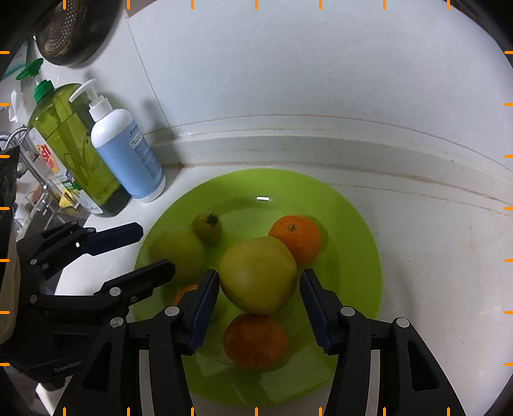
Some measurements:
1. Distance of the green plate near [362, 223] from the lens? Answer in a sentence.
I'd estimate 154 mm.
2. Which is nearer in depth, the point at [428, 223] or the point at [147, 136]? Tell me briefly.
The point at [428, 223].
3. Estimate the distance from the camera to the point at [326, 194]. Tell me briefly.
180 mm.
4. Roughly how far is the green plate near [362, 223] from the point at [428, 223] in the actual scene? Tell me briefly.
approx 99 mm
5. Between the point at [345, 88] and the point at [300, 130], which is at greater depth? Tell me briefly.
The point at [300, 130].
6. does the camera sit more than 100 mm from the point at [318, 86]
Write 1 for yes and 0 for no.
1
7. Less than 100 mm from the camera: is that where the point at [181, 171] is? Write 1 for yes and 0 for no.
0
